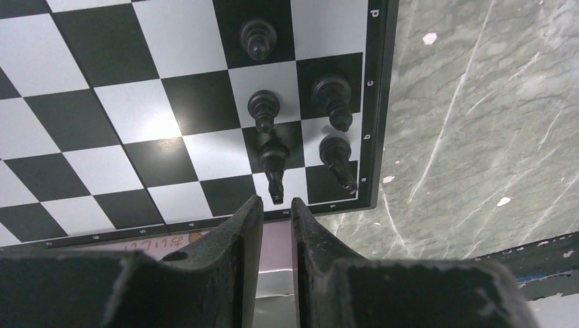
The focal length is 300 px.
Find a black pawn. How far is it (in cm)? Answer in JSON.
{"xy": [332, 90], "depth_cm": 13.7}
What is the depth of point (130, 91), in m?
0.138
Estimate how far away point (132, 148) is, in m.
0.157
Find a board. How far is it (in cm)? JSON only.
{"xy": [131, 139], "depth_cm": 15.4}
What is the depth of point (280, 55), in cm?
13.4
